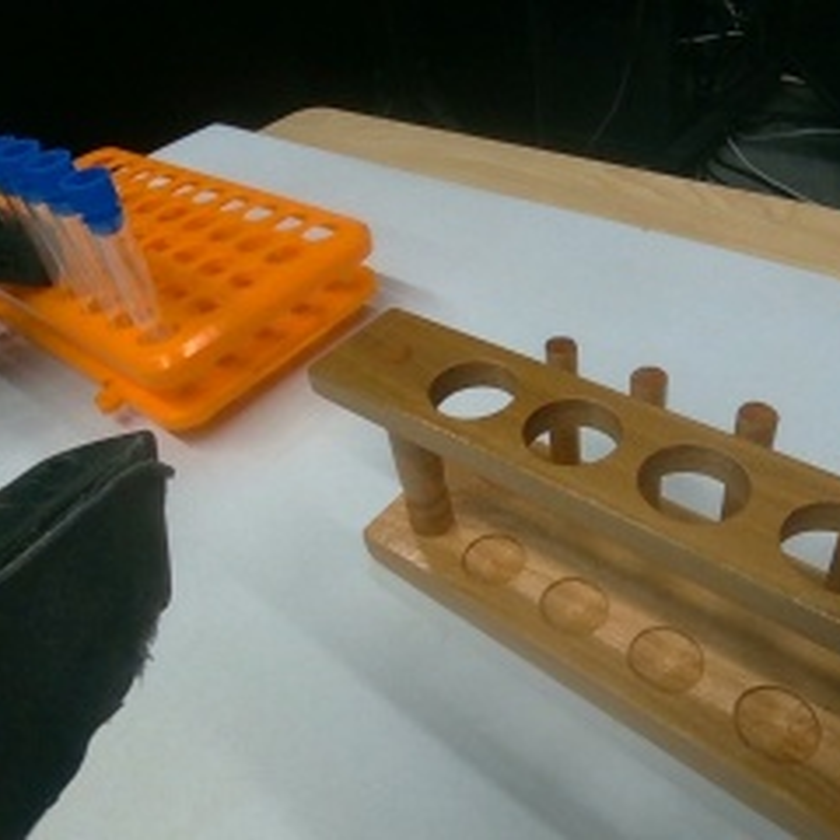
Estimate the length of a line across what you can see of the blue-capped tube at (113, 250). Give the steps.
Real size: about 6.5 cm
Edge pixels: (81, 169), (147, 335)
Apparent size = sqrt((147 - 81)^2 + (335 - 169)^2) = 179 px
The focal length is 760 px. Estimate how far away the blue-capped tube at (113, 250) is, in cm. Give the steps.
Distance from the camera = focal length * real size / apparent size = 760 * 6.5 / 179 = 27.6 cm
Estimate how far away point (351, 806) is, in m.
0.203
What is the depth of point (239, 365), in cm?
32.5
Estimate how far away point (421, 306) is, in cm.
37.8
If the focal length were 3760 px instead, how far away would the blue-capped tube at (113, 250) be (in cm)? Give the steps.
Distance from the camera = focal length * real size / apparent size = 3760 * 6.5 / 179 = 136.5 cm
